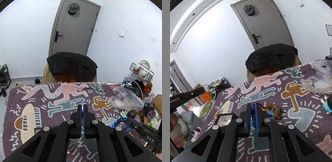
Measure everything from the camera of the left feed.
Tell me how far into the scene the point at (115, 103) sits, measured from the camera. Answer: 42.8 centimeters.
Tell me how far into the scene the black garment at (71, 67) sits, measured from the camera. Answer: 67.0 centimeters.
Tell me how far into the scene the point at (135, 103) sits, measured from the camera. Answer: 40.9 centimeters.
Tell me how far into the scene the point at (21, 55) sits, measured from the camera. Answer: 114.5 centimeters.
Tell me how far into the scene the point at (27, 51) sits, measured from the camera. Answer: 118.4 centimeters.
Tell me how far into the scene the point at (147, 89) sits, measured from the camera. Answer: 55.8 centimeters.
